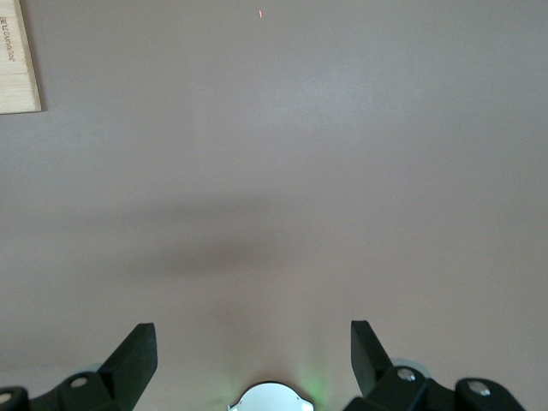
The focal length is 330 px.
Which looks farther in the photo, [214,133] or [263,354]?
[263,354]

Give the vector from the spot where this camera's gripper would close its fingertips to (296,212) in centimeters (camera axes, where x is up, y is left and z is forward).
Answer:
(4.8, -5.1, 48.4)

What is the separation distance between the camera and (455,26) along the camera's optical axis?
583mm

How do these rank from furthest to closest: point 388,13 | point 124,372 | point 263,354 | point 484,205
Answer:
1. point 263,354
2. point 484,205
3. point 388,13
4. point 124,372

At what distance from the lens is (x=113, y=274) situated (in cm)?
67.1

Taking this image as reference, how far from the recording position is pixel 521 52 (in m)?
0.591

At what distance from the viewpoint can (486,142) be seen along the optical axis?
0.622 metres

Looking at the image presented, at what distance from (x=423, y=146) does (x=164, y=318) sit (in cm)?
62.2

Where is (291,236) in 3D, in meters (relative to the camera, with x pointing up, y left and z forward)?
(-0.059, -0.030, 0.657)

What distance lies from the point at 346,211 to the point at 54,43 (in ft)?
2.021

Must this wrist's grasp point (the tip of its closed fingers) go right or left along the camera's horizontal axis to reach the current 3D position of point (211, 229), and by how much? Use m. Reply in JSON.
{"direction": "left", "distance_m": 0.116}

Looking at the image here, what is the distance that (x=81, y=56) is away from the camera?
592 mm

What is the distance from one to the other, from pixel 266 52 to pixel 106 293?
0.570 m

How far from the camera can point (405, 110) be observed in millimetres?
611

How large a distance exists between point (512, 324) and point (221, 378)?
24.87 inches

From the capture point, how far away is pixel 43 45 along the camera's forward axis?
58.9 centimetres

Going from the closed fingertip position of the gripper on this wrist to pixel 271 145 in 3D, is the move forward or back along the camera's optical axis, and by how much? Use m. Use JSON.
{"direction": "forward", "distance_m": 0.459}

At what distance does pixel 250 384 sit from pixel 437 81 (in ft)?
2.366

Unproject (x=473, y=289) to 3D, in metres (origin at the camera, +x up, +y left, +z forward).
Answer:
(-0.172, -0.409, 0.679)

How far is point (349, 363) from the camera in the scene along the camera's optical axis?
0.711 m

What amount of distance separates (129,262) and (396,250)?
0.536 meters

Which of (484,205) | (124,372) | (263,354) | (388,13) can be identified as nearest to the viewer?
(124,372)

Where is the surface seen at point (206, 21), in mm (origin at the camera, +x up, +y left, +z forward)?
(327, 123, 582)

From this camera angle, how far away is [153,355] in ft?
0.486

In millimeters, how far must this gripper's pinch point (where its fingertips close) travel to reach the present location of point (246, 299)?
537

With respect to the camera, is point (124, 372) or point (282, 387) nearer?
point (124, 372)

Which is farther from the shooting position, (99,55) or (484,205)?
(484,205)
